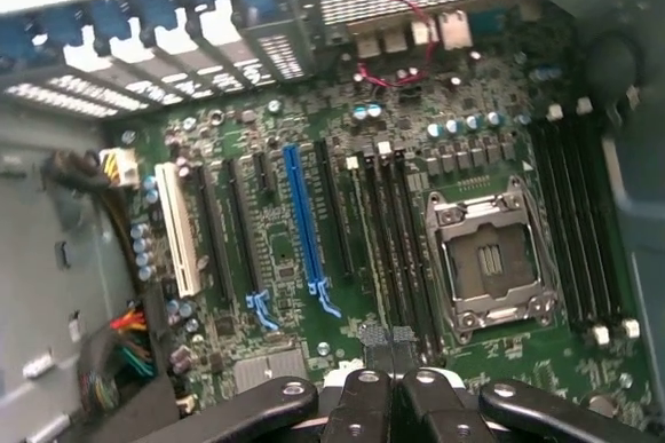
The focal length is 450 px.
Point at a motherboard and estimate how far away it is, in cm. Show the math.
Location: (318, 213)
Endpoints: (165, 298), (612, 209)
Span in pixels = √((612 - 165)² + (298 - 209)²) = 456 px
Actual span ≈ 30.6 cm
Depth = focal length · actual span / span in pixels = 450 · 30.6 / 456 = 30.2 cm
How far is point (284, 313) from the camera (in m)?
0.301
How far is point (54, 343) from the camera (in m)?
0.222
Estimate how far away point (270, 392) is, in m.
0.099
